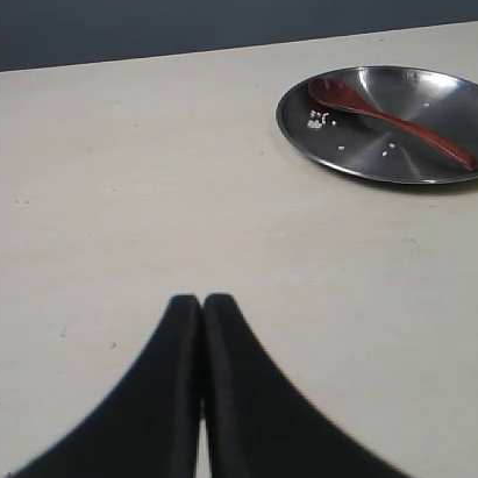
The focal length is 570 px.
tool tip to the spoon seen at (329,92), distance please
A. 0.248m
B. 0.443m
B.
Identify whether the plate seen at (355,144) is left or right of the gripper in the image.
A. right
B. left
A.
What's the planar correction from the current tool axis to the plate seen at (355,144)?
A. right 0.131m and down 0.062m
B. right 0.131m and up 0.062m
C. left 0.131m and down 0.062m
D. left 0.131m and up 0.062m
A.
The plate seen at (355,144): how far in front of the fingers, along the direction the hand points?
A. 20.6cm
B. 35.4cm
B.
